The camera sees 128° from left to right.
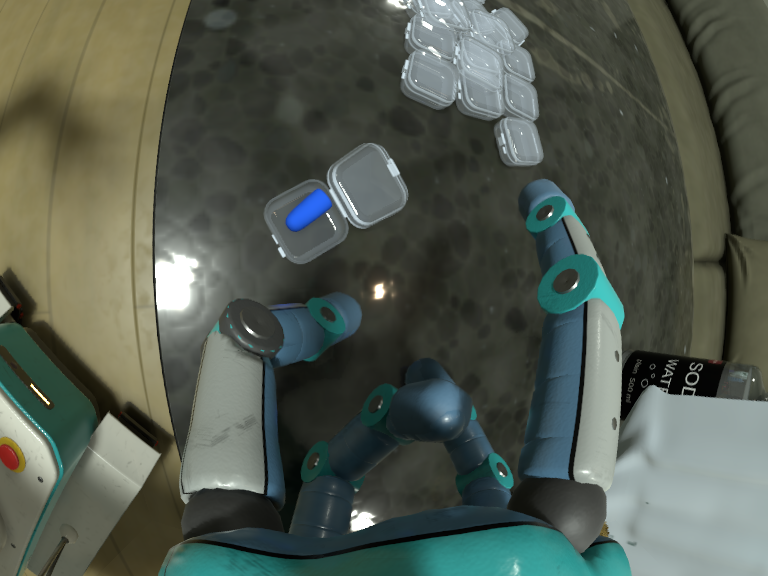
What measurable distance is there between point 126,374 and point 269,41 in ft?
1.825

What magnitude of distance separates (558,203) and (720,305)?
1.113 meters

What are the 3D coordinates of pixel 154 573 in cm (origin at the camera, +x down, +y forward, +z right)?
(61.3, 43.5, -49.2)

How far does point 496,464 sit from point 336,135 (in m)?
0.172

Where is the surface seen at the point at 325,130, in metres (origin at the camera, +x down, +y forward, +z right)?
(-0.085, 0.171, -0.032)

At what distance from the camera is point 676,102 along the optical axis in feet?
1.917

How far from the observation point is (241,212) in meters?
0.155

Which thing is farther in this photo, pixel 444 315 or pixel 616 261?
pixel 616 261

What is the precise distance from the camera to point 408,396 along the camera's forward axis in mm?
79

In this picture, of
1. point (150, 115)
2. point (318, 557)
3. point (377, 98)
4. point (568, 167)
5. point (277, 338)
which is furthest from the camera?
point (150, 115)

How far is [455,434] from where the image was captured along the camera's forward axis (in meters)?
0.073

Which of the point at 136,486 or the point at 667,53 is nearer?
the point at 136,486

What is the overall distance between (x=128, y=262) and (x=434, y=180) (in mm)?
523

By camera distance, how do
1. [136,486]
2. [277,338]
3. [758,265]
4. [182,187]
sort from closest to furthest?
[277,338] → [182,187] → [136,486] → [758,265]

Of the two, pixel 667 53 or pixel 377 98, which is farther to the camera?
pixel 667 53

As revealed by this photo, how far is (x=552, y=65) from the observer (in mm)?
255

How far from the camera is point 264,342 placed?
0.221 ft

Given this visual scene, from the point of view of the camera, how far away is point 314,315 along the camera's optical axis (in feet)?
0.299

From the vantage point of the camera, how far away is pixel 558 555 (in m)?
0.025

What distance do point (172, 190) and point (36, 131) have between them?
0.639 metres

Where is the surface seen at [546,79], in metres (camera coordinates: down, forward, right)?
(-0.190, 0.249, 0.148)

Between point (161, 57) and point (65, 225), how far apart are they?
0.358 m

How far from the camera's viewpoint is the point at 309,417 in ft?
0.556
